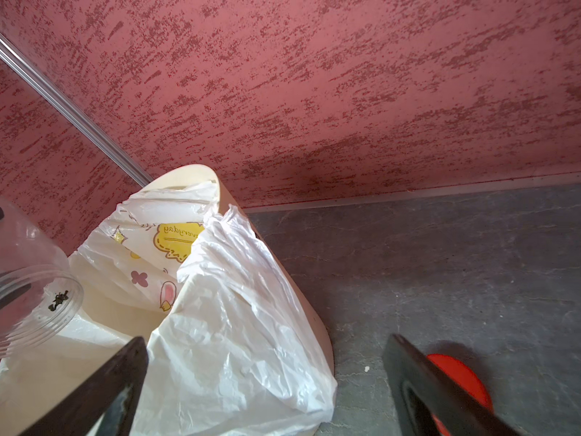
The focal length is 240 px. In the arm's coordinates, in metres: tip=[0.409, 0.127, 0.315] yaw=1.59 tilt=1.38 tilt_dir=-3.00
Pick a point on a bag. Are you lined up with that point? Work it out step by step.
Bag: pixel (231, 321)
Going straight down, the gripper lands at: (327, 399)
Gap right in the image ≈ -0.040 m
Gap up in the image ≈ 0.035 m
Image right, in the arm's axes = (cos(yaw), sin(yaw)) = (cos(1.59), sin(1.59)) = (-0.019, 1.000)
Image up, in the arm's axes = (-sin(yaw), cos(yaw)) = (-1.000, -0.019)
Move = gap right * image right + gap up * image up = -0.040 * (-0.019, 1.000) + 0.035 * (-1.000, -0.019) = (-0.034, -0.041) m
New position = tip + move = (0.409, 0.127) + (-0.034, -0.041) = (0.375, 0.086) m
Length of the move = sqrt((-0.034)^2 + (-0.041)^2) = 0.053 m
Lined up (within 0.02 m)? 0.053 >= 0.02, so no
